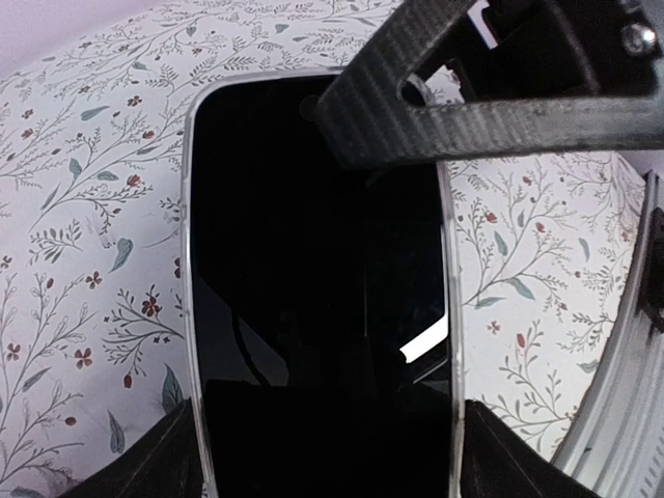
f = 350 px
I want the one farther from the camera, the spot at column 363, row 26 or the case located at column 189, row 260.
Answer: The spot at column 363, row 26.
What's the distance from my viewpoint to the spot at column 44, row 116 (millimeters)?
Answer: 276 mm.
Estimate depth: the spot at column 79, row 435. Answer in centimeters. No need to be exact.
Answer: 16 cm.
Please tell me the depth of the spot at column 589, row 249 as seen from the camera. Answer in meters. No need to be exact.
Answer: 0.29 m.
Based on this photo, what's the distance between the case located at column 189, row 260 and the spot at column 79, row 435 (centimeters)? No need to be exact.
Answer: 17 cm.
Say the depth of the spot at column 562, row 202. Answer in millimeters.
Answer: 311 mm.
